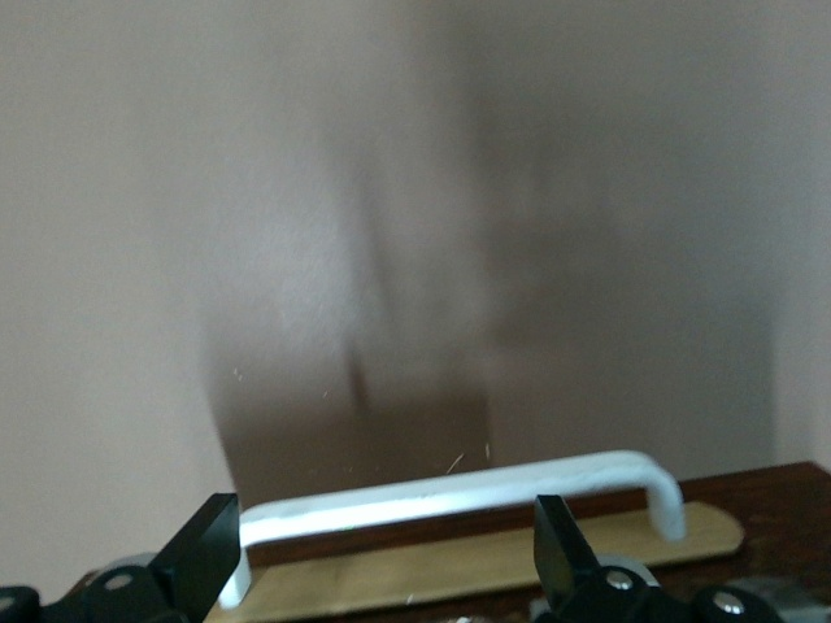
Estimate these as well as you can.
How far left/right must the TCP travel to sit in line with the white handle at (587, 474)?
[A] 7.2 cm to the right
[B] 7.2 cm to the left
[A] 7.2 cm to the right
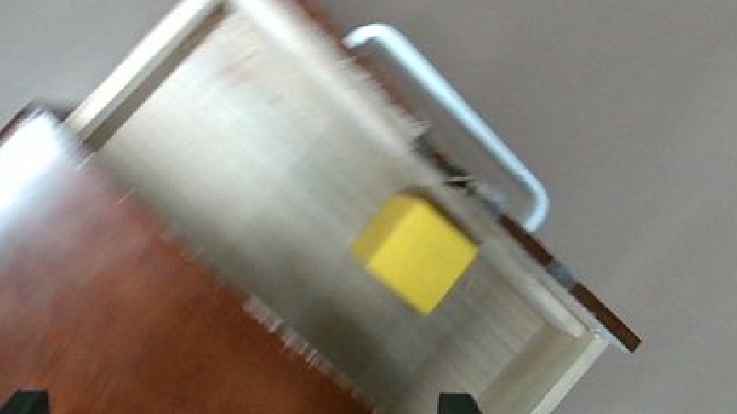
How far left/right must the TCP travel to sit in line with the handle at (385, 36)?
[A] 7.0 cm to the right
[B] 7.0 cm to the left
[A] 7.0 cm to the right
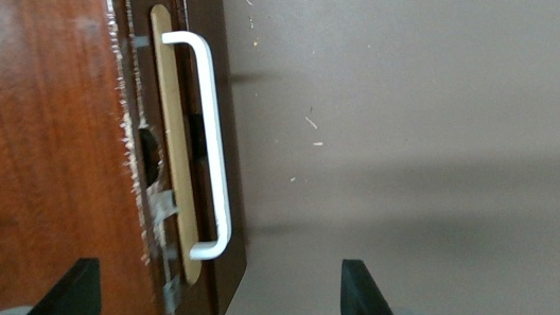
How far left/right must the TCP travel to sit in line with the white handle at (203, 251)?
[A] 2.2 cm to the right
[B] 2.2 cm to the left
[B] 2.2 cm to the left
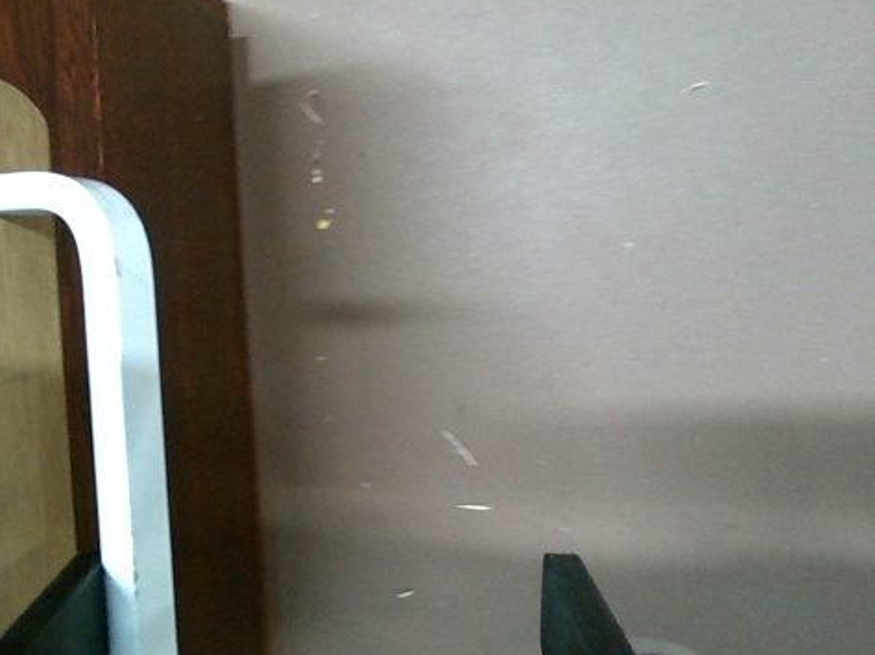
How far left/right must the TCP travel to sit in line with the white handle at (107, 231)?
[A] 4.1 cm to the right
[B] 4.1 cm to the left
[B] 4.1 cm to the left
